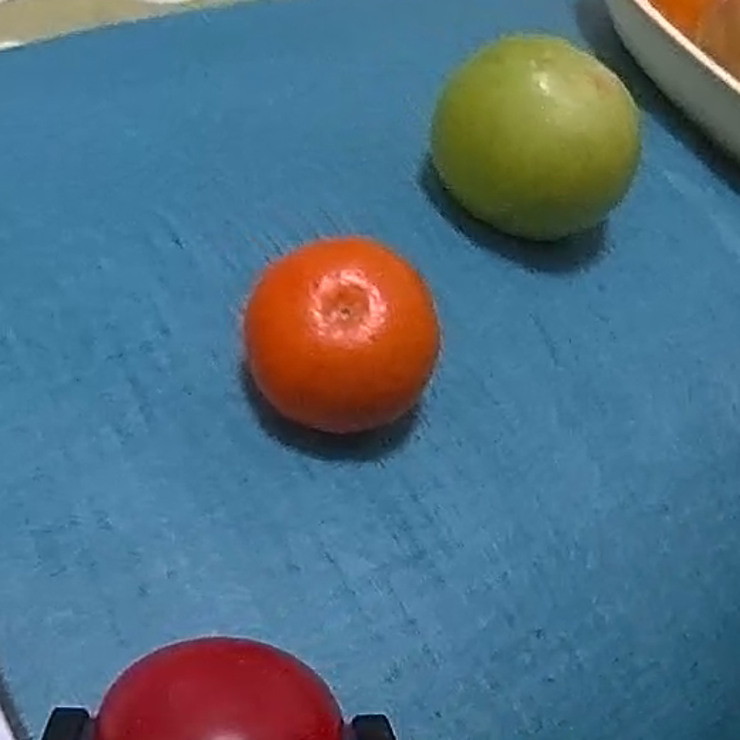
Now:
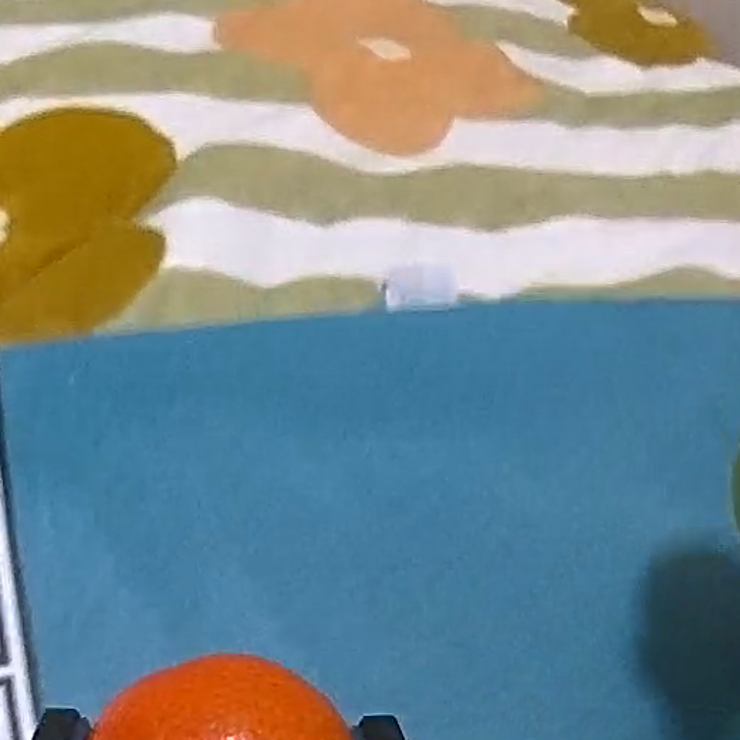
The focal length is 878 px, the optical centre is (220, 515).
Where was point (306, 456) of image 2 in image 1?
[114, 114]
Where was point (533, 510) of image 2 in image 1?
[353, 129]
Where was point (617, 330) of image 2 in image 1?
[410, 4]
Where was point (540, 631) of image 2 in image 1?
[385, 217]
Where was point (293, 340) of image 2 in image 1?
[87, 39]
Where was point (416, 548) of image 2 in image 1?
[240, 165]
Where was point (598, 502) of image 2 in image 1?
[419, 119]
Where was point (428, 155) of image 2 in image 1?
out of view
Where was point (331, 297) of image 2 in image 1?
hidden
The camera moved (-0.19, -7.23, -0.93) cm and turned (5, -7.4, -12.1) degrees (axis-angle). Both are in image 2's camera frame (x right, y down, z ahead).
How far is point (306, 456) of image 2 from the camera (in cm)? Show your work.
Match in image 1: (114, 114)
Lens distortion: too large to triangulate
Depth by eye ≈ 23.3 cm
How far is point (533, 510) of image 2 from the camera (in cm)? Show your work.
Match in image 1: (353, 129)
Lens distortion: too large to triangulate
Depth by eye ≈ 23.2 cm
